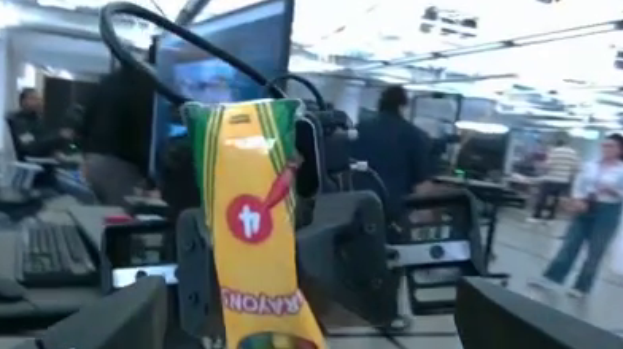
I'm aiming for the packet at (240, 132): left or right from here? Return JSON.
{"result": "left"}
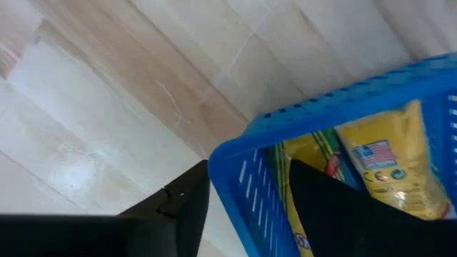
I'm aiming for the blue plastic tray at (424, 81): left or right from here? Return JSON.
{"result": "right"}
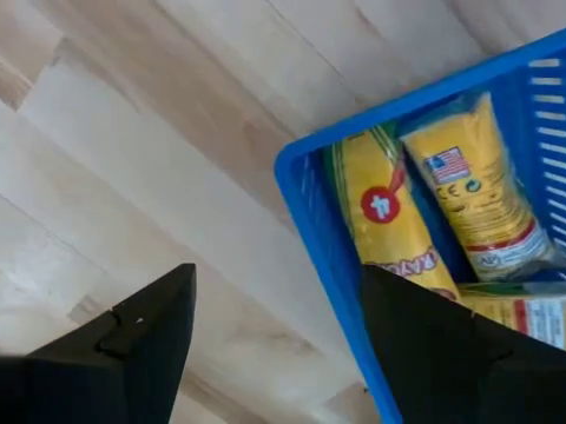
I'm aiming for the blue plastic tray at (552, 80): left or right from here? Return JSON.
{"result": "right"}
